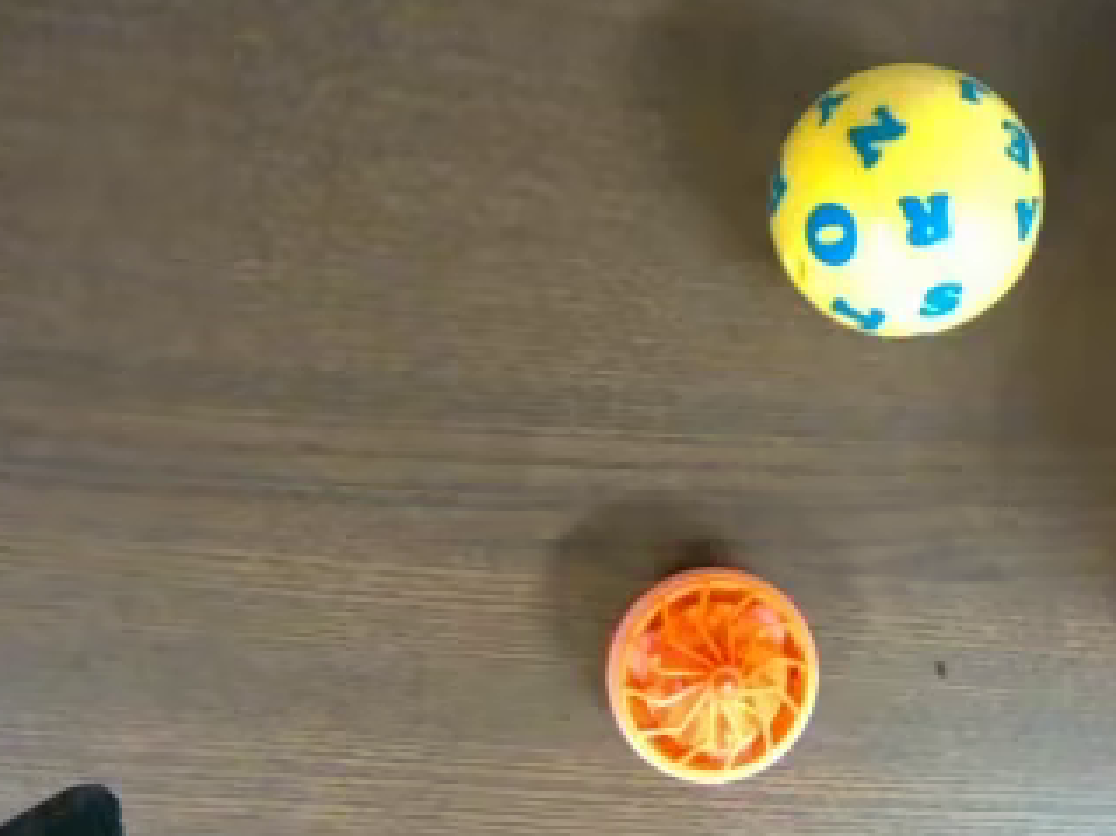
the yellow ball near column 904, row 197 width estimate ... 6.2 cm
